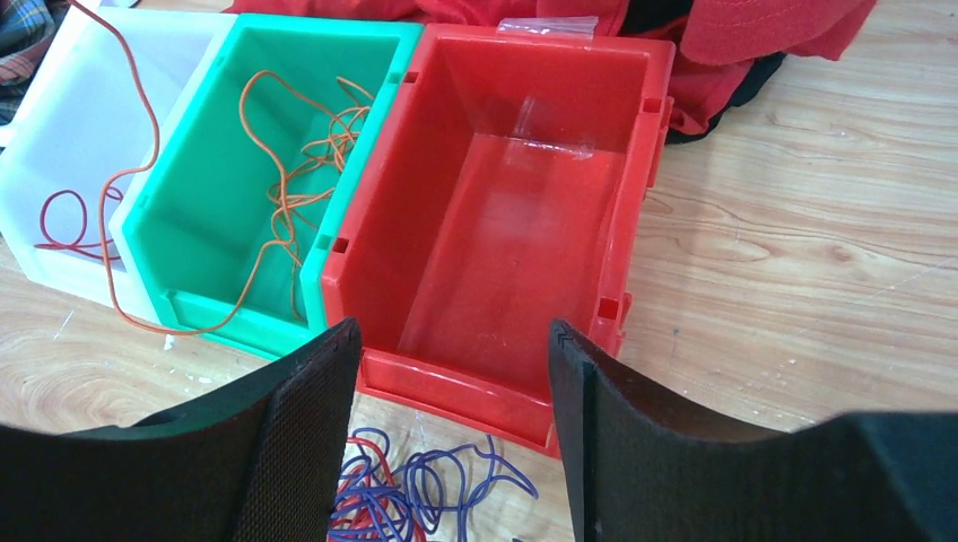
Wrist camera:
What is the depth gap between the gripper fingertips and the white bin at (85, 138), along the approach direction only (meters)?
0.187m ahead.

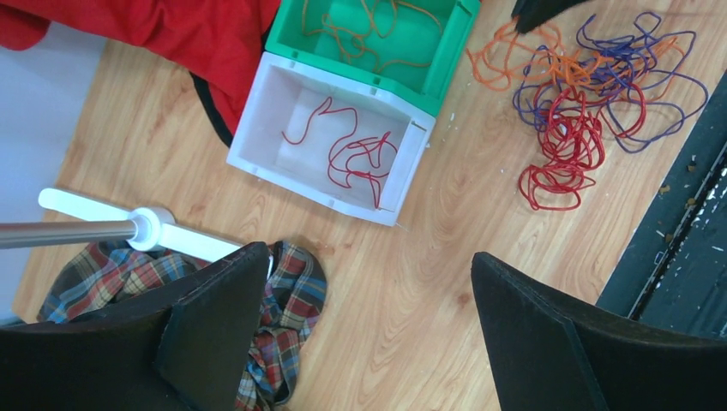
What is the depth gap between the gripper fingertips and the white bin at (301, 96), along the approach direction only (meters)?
0.303m ahead.

